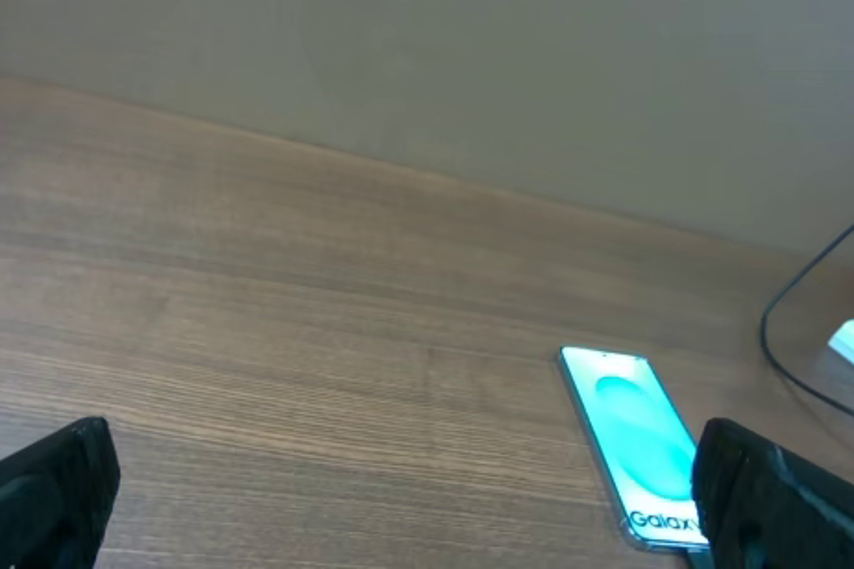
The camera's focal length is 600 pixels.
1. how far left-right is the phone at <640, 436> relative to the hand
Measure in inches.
Right by 5.3 in.
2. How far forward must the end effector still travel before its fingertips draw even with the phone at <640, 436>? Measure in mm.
196 mm.
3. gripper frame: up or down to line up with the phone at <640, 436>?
Down.
